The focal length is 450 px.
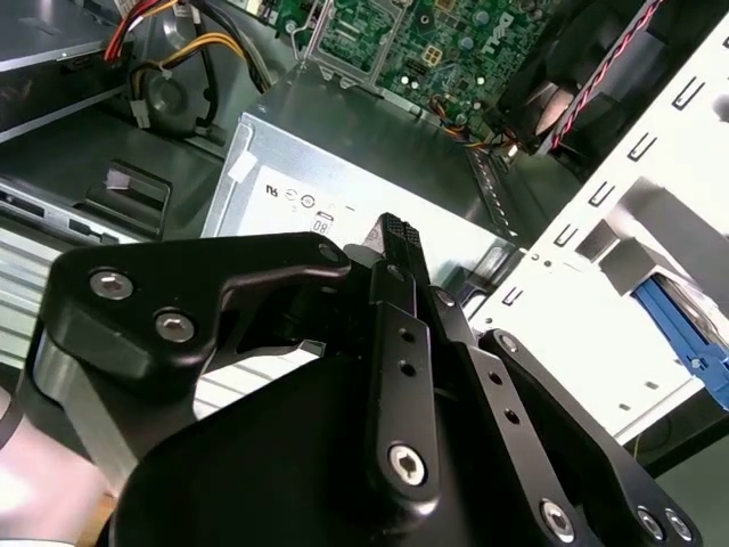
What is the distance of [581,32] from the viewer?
0.652 feet

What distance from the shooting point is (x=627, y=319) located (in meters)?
0.430

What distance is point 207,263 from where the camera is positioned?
90mm

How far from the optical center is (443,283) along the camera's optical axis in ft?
0.750

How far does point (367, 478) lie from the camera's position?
2.38 inches

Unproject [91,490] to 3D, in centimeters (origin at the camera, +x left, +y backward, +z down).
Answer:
(23.8, -39.1, 19.2)

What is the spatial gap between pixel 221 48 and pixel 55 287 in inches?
11.62

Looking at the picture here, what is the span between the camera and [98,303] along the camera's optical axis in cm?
6.9

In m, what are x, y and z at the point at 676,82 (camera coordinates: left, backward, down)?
(-0.111, -0.158, -0.067)

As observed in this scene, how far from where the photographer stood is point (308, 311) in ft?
0.359

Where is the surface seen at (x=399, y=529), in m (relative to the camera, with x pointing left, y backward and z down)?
(-0.005, -0.060, 0.035)

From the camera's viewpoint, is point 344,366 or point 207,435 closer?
point 207,435

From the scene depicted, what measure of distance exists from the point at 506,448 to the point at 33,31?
0.303 m

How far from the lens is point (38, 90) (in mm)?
234

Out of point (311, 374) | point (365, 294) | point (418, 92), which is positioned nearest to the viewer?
point (311, 374)

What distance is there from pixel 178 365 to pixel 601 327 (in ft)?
1.492

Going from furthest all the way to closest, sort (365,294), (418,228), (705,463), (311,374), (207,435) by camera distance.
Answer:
1. (705,463)
2. (418,228)
3. (365,294)
4. (311,374)
5. (207,435)

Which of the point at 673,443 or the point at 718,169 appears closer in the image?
the point at 718,169

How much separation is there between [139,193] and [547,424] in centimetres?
20.3

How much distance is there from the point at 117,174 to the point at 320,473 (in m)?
0.197

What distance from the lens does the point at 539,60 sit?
0.803ft

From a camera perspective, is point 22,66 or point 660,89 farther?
point 22,66

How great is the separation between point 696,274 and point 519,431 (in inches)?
10.99
